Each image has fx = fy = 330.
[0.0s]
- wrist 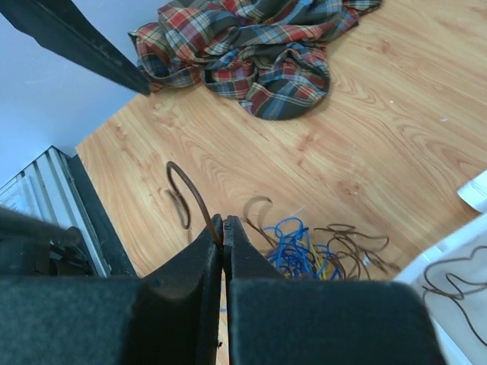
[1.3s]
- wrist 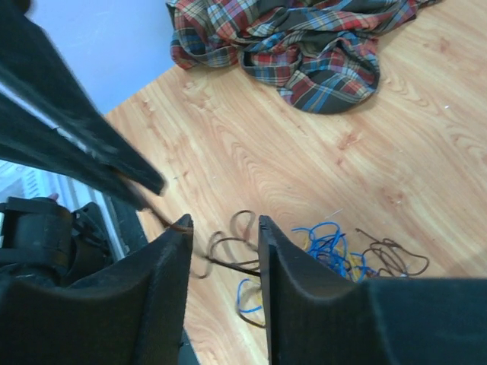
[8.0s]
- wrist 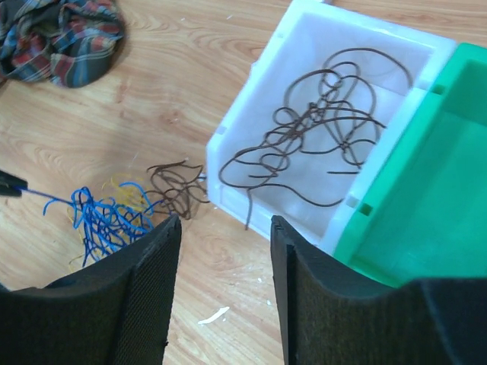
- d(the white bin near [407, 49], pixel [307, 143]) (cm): 11
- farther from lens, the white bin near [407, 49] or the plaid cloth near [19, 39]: plaid cloth
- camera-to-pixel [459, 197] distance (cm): 26
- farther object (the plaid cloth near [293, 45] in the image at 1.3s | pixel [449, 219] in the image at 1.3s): plaid cloth near [293, 45] in the image at 1.3s
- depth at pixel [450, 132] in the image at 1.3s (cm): 37
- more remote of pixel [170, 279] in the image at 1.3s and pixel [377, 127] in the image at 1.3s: pixel [377, 127] in the image at 1.3s
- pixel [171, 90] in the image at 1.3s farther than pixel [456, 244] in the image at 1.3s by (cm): 23
